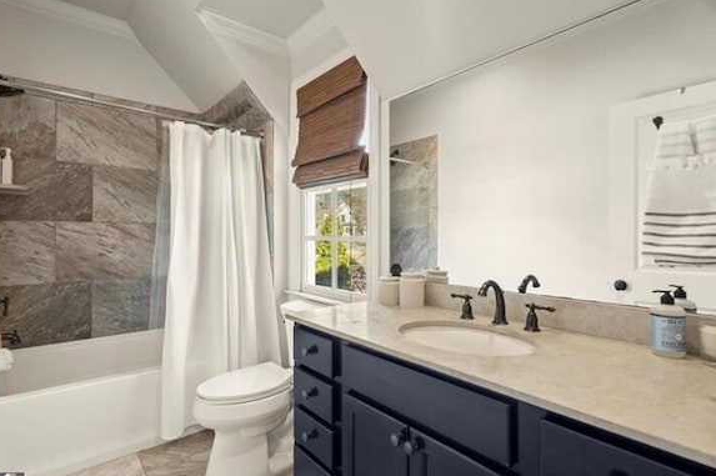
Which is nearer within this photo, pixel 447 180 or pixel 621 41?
pixel 621 41

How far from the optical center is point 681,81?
3.07 ft

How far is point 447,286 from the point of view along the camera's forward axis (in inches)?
57.1

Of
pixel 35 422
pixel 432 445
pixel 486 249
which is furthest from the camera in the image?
pixel 35 422

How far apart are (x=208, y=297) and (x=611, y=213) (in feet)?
6.65

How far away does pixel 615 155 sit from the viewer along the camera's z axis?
1.03m

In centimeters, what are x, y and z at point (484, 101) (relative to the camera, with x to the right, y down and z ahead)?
(48, -52, 137)

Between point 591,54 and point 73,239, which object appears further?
point 73,239

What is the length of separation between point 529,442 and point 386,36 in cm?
146

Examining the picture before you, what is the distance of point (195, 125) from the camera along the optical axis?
7.08ft

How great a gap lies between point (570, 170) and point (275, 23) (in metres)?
1.84

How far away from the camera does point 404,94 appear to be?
1.59 metres

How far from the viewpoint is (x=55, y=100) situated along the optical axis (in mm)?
2352

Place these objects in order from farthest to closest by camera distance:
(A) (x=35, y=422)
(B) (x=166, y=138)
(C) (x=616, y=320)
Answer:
(B) (x=166, y=138), (A) (x=35, y=422), (C) (x=616, y=320)

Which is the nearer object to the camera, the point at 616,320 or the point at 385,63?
the point at 616,320

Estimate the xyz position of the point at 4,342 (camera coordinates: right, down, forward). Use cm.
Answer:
(-211, 62, 207)

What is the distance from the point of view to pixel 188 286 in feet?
6.78

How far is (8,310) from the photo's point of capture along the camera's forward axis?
217 centimetres

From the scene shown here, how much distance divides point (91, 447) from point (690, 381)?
2.46 m

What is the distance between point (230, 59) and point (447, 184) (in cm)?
159

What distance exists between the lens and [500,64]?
131cm

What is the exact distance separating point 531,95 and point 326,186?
122 cm

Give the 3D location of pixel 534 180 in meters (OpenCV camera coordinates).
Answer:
(0.59, -0.19, 1.22)
